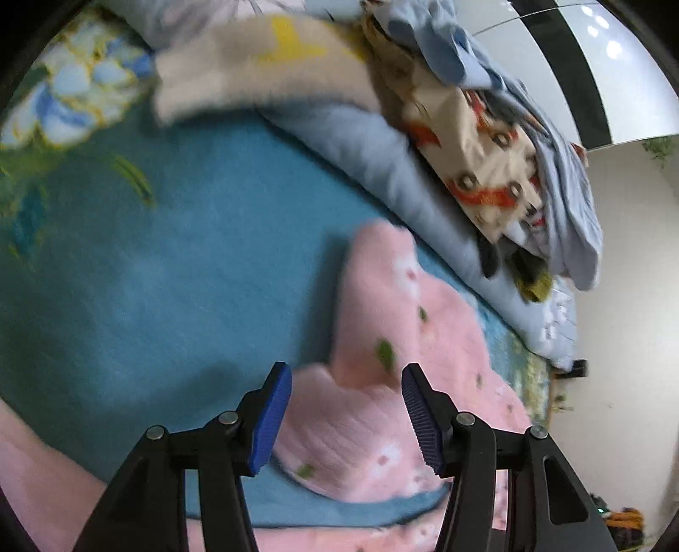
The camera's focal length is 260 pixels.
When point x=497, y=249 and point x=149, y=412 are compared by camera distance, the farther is point x=497, y=249.
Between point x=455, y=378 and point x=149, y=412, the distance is 23.8cm.
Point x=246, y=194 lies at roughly 16.7cm from the camera.
